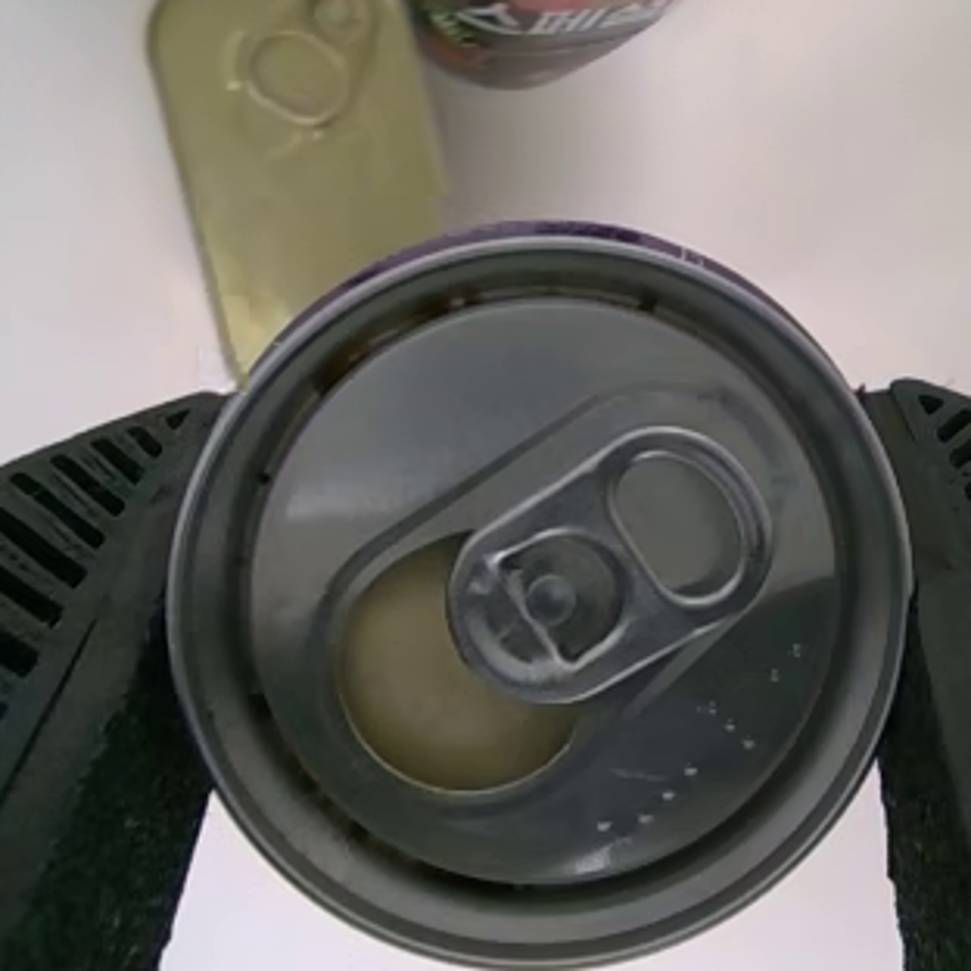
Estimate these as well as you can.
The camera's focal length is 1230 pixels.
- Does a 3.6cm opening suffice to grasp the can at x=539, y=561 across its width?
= No
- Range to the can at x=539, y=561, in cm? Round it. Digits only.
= 9
